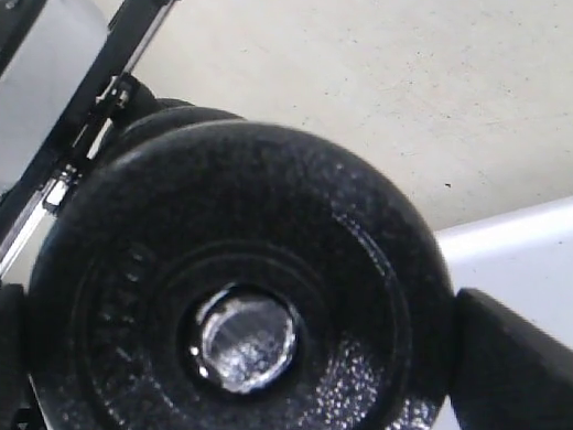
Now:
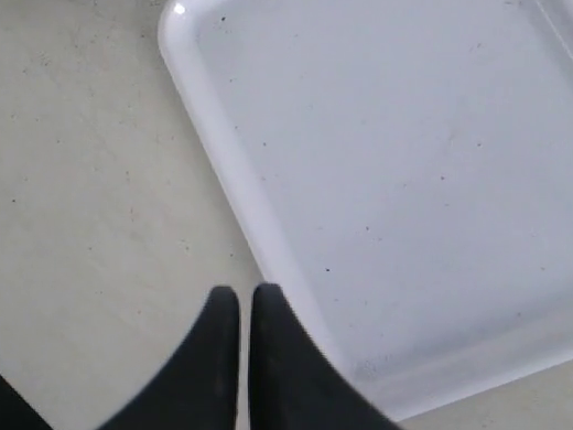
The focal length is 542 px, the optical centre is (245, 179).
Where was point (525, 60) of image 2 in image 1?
out of view
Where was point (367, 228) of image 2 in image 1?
out of view
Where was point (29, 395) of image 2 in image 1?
out of view
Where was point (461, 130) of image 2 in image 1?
out of view
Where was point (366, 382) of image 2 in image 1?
out of view
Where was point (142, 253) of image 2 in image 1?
out of view
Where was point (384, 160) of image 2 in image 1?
out of view
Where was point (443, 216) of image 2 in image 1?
out of view
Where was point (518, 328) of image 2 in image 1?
out of view
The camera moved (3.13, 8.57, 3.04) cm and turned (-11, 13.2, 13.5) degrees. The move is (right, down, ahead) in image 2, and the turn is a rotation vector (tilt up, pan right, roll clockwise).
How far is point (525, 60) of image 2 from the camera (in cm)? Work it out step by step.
Match in image 1: out of view, so can't triangulate
Depth by eye ≈ 27.0 cm
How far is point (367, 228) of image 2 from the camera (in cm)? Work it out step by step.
Match in image 1: out of view, so can't triangulate
Depth by eye ≈ 28.9 cm
